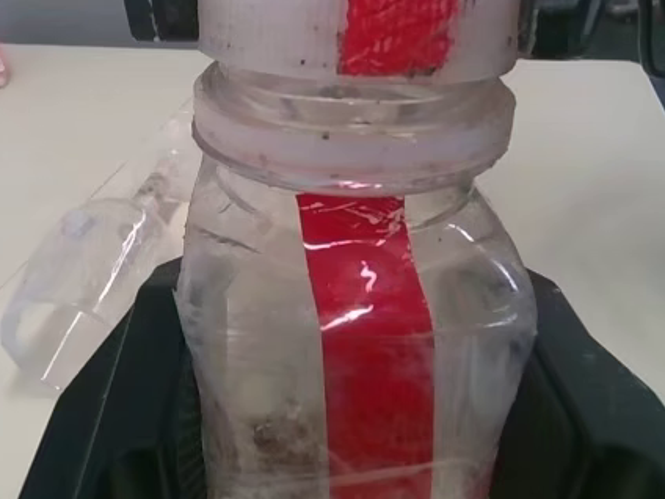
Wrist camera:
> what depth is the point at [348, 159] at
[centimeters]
approx. 6.1 cm
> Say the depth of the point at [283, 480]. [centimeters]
approx. 6.9 cm
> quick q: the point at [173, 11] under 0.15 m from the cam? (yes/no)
yes
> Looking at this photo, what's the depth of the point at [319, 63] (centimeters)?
approx. 5.8 cm
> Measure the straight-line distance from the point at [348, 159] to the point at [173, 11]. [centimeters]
approx. 2.6 cm
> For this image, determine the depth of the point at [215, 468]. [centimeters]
approx. 7.1 cm
